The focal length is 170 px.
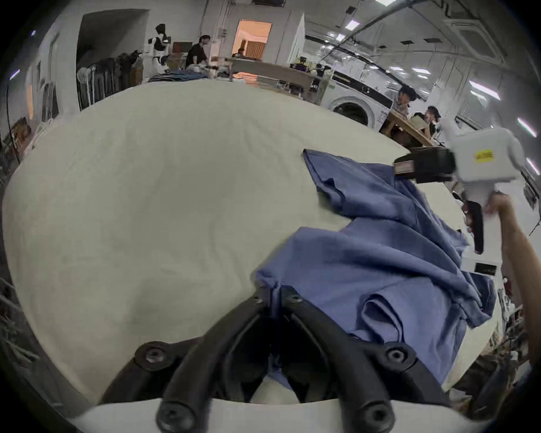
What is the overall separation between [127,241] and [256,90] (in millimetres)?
811

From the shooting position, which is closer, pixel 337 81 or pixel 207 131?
pixel 207 131

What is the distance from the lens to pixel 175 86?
1.535 ft

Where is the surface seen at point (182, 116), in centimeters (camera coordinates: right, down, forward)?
(-18.4, -20.7, 27.5)

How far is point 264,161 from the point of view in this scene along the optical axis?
0.227 meters

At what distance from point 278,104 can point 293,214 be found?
0.521m

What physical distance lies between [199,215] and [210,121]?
229mm

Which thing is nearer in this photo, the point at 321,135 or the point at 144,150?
the point at 144,150

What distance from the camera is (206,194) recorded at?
0.166 meters

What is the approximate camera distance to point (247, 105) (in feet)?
1.325

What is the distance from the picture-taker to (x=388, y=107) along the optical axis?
0.969 meters

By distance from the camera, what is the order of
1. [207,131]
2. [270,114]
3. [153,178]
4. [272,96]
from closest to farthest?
[153,178]
[207,131]
[270,114]
[272,96]

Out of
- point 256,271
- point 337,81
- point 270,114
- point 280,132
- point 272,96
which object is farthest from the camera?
point 337,81

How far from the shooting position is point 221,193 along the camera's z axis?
0.564ft

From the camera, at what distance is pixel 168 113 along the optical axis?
0.280m

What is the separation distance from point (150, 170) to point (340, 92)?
1.426 m

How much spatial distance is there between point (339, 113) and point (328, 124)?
98.0 centimetres

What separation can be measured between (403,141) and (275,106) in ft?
7.112

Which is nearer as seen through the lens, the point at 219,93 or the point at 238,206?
the point at 238,206

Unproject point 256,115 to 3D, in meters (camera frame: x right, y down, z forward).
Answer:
(-0.035, -0.241, 0.351)

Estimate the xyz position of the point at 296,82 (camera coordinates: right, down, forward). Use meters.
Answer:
(0.218, -1.156, 1.121)

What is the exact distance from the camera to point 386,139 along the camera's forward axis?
29.02 inches

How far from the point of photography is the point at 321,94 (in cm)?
109.2
